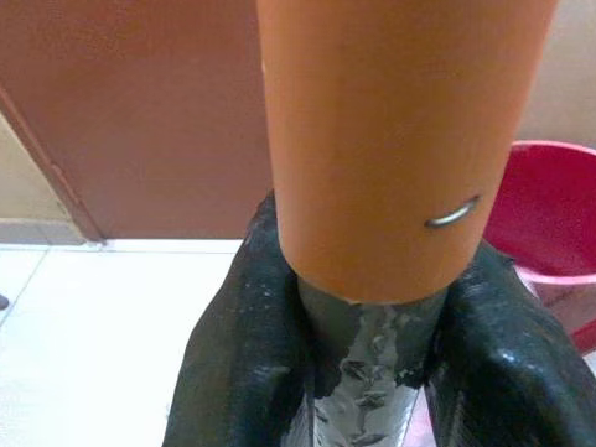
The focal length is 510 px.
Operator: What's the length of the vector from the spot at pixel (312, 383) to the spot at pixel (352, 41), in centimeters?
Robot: 4.7 centimeters.
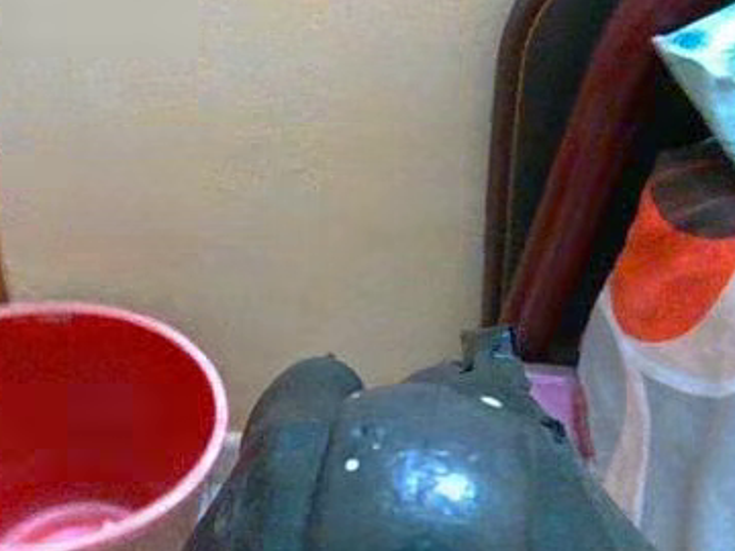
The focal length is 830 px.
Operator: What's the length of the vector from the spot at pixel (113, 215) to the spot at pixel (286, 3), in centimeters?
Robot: 24.1 centimeters.
